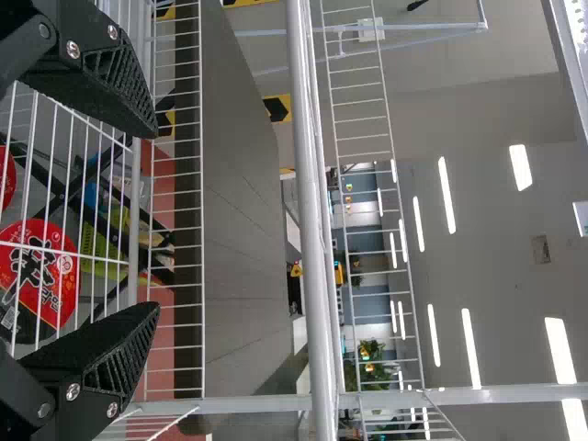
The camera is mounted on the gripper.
[request] what depth is pixel (257, 51) at
Measure in m. Answer in JSON.
[reply] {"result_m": 1.76}
[request] How far does pixel (270, 97) sit from pixel (528, 16)? Measure in m. Answer in JSON.
[reply] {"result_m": 1.19}
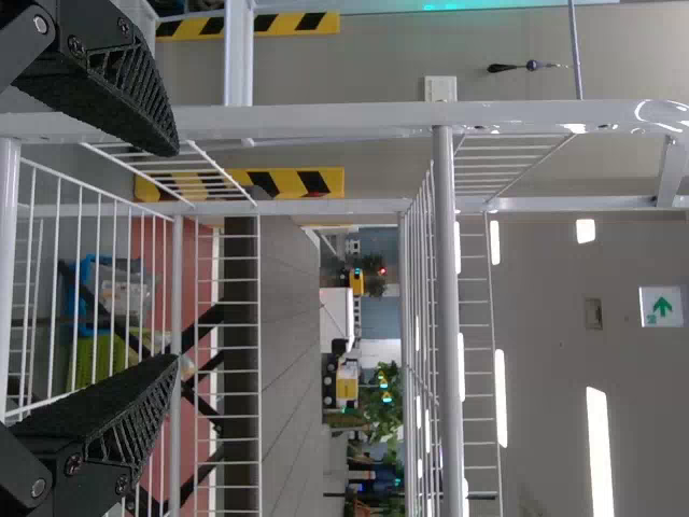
[request] what depth is pixel (253, 159) at
Measure in m. Answer in JSON.
[reply] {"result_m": 1.59}
[request] How far does pixel (394, 82) sit from pixel (259, 74)? Measure in m. Answer in JSON.
[reply] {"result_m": 0.52}
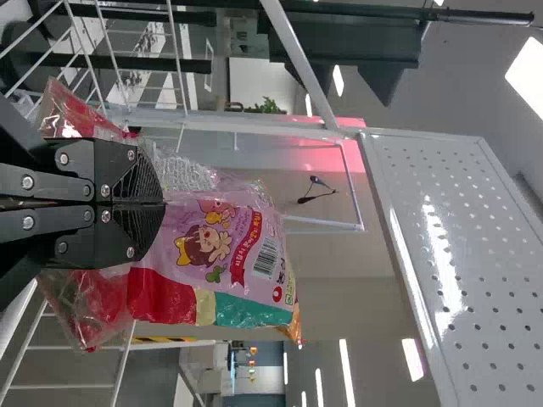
[request] what depth is pixel (437, 336) at
Measure in m. Answer in JSON.
[reply] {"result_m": 0.29}
[request] How far does pixel (305, 285) sit from pixel (241, 297)? Measure in m. Answer in JSON.
[reply] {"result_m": 1.31}
